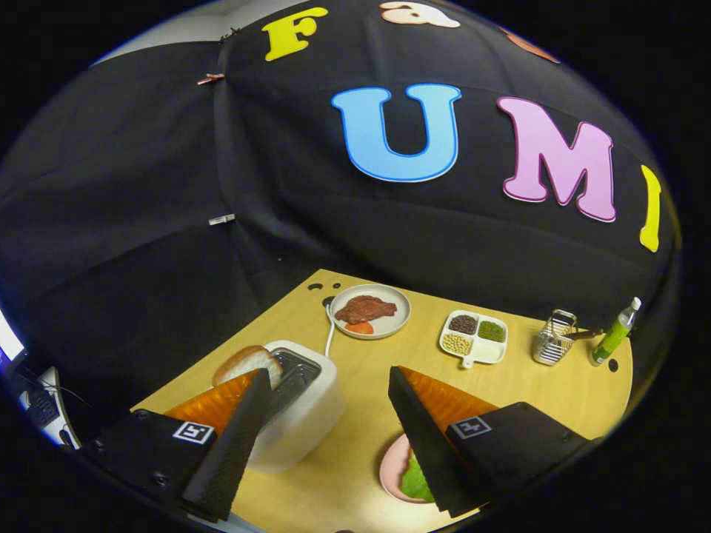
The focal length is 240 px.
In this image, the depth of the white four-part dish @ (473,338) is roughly 48.3 centimeters.
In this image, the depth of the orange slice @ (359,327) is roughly 55.5 centimeters.
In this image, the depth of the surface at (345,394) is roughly 38.8 centimeters.
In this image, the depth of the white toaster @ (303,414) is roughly 21.6 centimeters.
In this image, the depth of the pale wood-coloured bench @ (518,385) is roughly 35.7 centimeters.
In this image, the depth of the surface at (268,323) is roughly 59.0 centimeters.
